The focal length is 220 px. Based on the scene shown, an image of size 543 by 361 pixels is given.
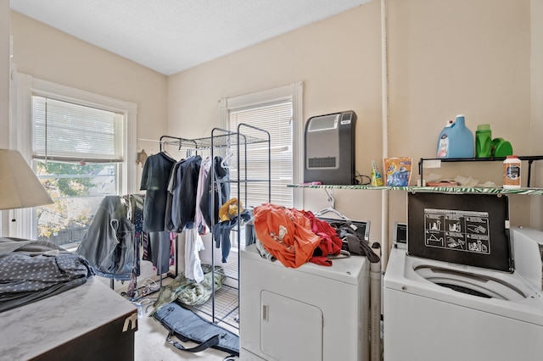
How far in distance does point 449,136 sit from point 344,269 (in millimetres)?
1130

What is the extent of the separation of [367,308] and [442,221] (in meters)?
0.74

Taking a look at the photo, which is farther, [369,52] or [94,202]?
[94,202]

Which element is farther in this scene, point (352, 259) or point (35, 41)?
point (35, 41)

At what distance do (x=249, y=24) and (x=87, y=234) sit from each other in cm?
265

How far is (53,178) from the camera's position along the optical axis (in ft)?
7.45

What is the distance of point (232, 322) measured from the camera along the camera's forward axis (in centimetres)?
218

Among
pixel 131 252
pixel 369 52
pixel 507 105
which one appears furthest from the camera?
pixel 131 252

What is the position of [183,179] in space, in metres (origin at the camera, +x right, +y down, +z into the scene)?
(-0.87, -0.01, 2.21)

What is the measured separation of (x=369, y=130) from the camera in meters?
1.90

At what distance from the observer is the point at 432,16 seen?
168cm

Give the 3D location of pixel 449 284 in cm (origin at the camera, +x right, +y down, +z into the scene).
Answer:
(105, 62, 133)

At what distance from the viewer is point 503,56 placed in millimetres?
1467

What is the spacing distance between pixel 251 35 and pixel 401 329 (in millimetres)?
2684

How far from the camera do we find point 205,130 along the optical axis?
2951 mm

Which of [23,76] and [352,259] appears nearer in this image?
[352,259]

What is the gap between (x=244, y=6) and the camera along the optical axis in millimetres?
1914

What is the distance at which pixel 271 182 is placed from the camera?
248 centimetres

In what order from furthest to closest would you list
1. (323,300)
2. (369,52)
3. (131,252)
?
(131,252) > (369,52) > (323,300)

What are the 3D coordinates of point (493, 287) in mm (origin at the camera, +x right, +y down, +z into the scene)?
(1176, 569, 1190)

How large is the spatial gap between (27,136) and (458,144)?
3520 millimetres

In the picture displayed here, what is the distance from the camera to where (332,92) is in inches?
81.0

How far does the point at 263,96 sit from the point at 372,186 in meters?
1.49
